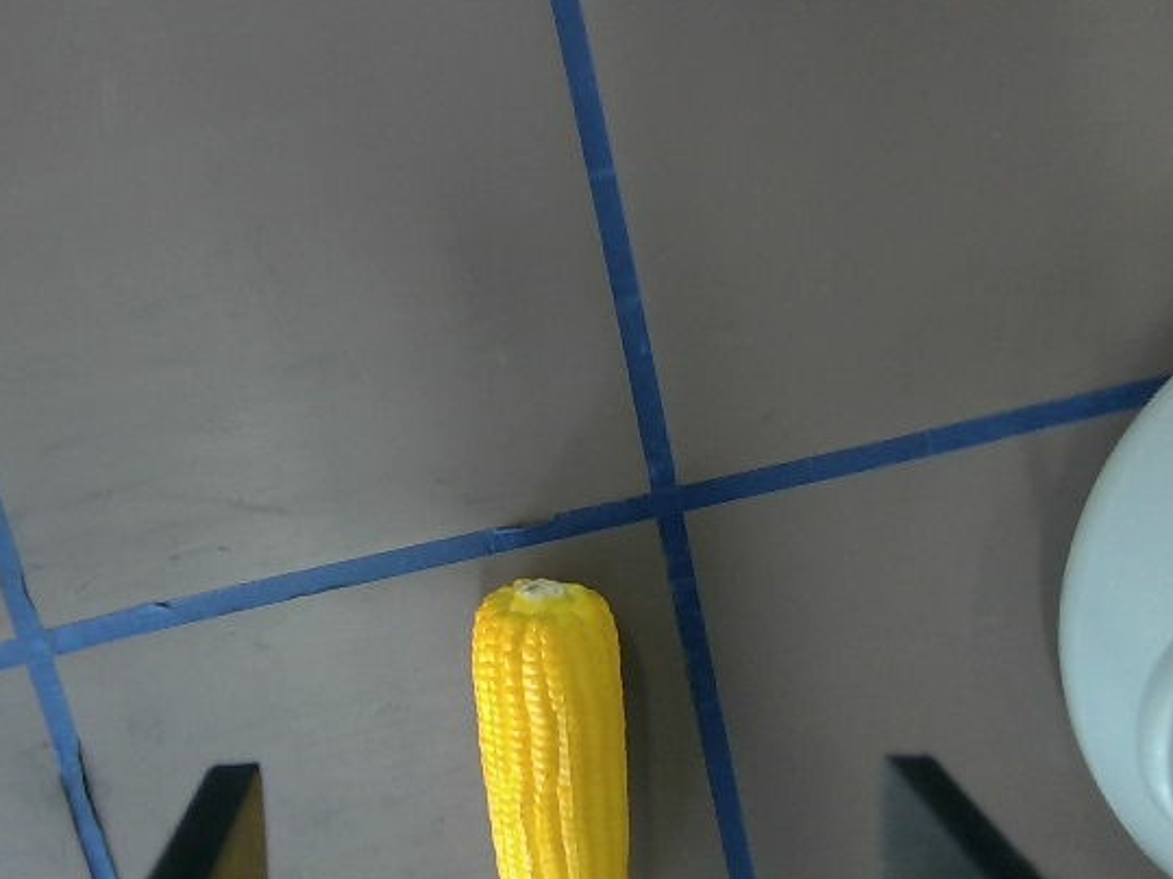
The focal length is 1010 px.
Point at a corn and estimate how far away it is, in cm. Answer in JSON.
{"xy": [549, 692], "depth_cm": 33.4}
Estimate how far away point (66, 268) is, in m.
0.35
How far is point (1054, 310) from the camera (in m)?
0.36
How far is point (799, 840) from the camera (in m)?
0.40
